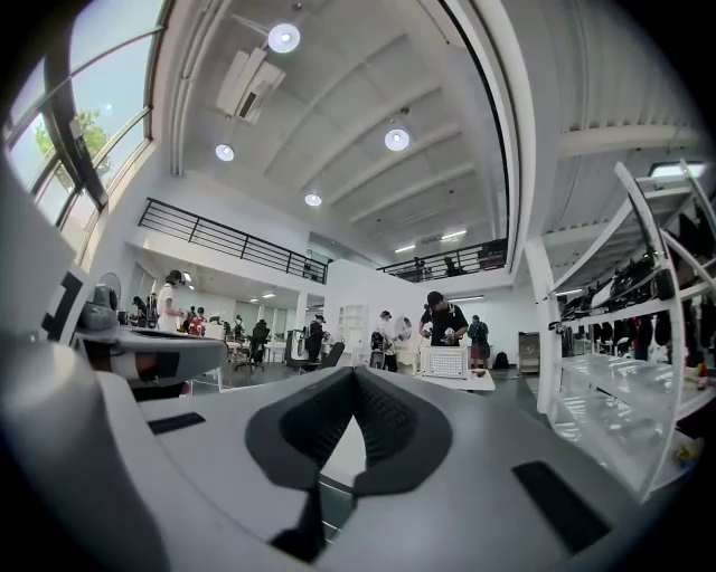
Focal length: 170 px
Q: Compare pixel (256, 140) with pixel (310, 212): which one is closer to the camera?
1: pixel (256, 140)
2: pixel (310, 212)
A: 1
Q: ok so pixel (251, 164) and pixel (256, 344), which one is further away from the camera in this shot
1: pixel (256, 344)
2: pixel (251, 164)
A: 2
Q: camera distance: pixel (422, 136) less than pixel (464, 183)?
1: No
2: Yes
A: 2
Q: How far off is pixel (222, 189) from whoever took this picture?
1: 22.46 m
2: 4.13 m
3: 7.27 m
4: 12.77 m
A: 2
